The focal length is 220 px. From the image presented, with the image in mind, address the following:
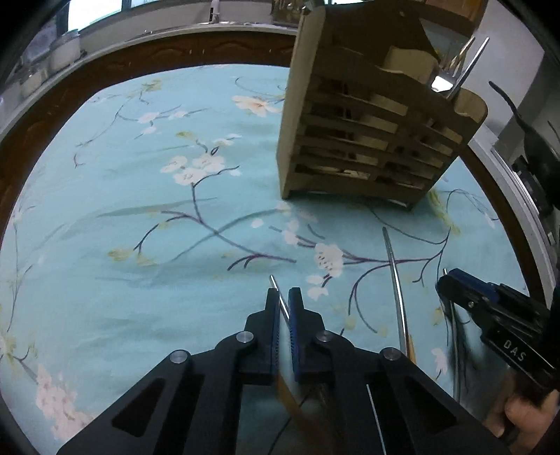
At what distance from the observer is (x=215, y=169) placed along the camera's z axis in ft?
0.590

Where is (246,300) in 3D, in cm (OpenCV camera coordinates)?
(-2.1, 3.7, 13.5)

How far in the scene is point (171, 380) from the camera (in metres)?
0.058

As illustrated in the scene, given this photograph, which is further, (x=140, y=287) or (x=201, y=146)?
(x=201, y=146)

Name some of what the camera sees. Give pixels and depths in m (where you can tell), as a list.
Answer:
- light blue floral cloth (139, 209): 0.149 m
- wooden slatted utensil holder (370, 116)
- thin metal chopstick (282, 302)

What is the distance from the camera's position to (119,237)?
137mm

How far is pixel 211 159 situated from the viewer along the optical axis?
184 millimetres

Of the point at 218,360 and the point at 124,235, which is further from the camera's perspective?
the point at 124,235

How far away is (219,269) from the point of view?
0.469 ft

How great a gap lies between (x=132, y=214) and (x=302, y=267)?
0.137 meters

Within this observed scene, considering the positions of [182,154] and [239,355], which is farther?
[182,154]

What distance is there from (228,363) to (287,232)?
0.110 m

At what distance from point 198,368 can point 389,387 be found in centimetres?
6.8

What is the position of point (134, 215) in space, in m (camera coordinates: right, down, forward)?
(-0.114, -0.020, 0.147)

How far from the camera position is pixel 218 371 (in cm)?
6.5

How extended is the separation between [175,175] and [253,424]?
192 mm

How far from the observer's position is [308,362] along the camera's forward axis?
0.242 ft

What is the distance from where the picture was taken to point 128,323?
4.37 inches
